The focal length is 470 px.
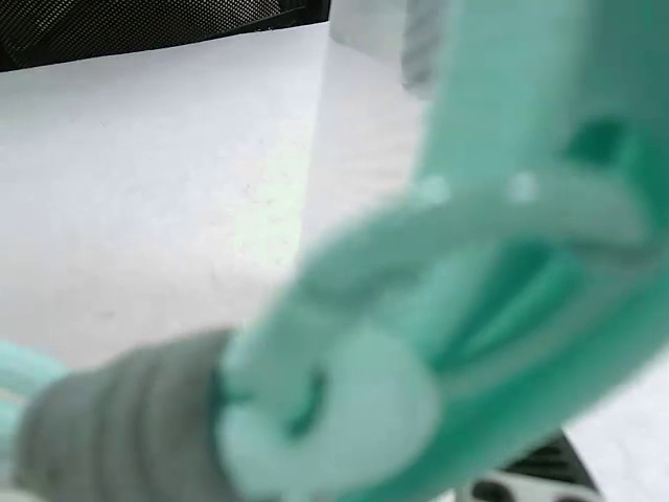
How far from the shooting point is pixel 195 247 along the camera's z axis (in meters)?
0.263

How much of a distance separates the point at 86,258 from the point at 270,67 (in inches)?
7.79

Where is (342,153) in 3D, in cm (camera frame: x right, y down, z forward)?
(0.5, -6.6, 30.6)

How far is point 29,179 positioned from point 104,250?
0.276 feet

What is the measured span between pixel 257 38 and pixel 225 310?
251 millimetres

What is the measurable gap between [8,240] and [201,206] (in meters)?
0.107

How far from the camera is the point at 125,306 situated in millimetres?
240

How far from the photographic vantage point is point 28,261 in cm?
25.7

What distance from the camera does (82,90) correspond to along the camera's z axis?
1.138ft

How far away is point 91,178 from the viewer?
11.60 inches

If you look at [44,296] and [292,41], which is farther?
[292,41]

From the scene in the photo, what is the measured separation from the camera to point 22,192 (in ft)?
0.944

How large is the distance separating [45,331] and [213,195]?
0.114m

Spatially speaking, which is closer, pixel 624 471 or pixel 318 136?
pixel 624 471

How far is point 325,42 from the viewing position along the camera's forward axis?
0.379 metres

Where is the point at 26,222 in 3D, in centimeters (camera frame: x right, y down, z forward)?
(-17.8, -1.9, 27.4)

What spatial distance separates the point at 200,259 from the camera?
0.258 metres

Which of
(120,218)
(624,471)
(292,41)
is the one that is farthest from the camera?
(292,41)

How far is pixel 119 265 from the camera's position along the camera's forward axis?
255mm

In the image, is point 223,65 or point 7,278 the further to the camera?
point 223,65

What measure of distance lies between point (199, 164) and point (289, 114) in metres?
0.074

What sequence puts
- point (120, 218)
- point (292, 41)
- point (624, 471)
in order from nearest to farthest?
point (624, 471)
point (120, 218)
point (292, 41)

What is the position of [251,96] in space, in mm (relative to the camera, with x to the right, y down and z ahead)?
(-60, -114, 342)
